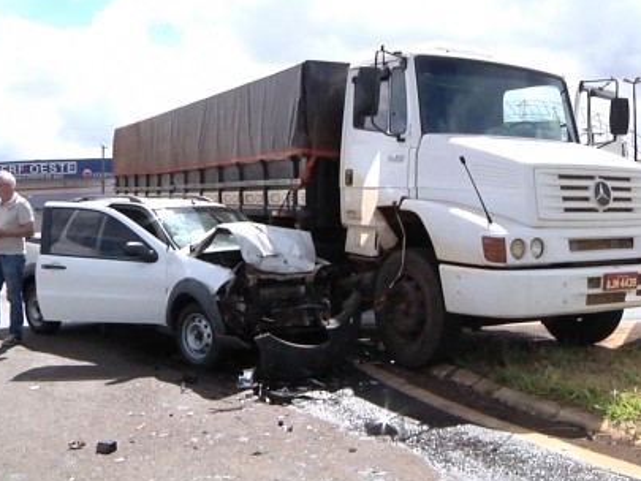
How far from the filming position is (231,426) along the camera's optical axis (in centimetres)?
556

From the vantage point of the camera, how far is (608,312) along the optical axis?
24.7 feet

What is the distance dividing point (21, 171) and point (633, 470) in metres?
55.0

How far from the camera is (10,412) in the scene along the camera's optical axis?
6037 mm

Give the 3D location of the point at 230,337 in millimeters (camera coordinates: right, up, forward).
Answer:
(-769, -833, 6904)

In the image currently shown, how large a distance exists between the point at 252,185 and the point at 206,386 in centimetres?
355

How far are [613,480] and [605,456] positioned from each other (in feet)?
1.44

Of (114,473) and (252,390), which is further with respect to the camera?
(252,390)

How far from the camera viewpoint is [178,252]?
25.2 ft

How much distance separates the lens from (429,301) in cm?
690

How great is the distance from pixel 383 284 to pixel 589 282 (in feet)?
6.24

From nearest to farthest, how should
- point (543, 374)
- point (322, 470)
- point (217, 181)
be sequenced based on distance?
point (322, 470)
point (543, 374)
point (217, 181)

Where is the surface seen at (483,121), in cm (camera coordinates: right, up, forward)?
(153, 112, 741)

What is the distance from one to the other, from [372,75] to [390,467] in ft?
13.2

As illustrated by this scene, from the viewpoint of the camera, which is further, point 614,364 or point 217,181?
point 217,181

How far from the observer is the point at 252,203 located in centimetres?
968

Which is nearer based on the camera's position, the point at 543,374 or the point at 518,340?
the point at 543,374

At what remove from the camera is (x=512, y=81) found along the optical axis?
306 inches

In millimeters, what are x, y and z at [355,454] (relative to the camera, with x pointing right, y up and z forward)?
(215, -1314, 4901)

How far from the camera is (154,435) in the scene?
5.37m

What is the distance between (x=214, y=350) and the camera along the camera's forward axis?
7031 mm

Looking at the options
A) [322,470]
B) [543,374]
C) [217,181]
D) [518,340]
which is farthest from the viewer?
[217,181]

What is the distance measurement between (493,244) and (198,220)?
3417mm
